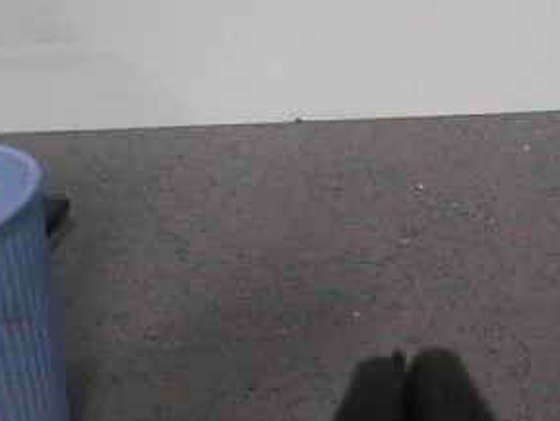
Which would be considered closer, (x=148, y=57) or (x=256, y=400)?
(x=256, y=400)

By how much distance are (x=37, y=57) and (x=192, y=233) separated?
191 millimetres

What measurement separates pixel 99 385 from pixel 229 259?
0.097 meters

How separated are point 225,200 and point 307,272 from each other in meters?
0.090

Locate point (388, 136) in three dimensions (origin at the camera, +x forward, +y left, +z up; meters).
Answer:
(0.549, -0.063, 0.043)

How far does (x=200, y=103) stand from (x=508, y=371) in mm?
310

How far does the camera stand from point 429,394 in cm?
10.0

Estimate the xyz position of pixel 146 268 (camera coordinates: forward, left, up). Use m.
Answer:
(0.457, 0.061, -0.027)

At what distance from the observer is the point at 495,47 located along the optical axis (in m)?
0.542

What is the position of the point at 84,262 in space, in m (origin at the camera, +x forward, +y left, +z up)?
(0.472, 0.092, -0.024)

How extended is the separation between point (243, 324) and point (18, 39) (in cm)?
28.5

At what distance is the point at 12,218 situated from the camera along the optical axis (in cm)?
27.7

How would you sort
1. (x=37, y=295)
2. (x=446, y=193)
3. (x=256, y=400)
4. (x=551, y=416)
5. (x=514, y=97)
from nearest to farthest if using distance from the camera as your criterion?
(x=37, y=295) → (x=551, y=416) → (x=256, y=400) → (x=446, y=193) → (x=514, y=97)

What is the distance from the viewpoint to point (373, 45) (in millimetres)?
557

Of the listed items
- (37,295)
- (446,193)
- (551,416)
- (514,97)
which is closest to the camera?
(37,295)

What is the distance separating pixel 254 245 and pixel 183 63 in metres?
0.170

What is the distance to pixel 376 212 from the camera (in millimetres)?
474

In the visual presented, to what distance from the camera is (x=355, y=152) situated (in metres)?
0.536

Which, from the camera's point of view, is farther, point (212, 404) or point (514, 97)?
point (514, 97)

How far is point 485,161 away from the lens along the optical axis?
502 millimetres

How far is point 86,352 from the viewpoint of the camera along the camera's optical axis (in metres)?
0.404

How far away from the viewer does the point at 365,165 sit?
0.520 metres

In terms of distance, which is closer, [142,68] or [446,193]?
[446,193]
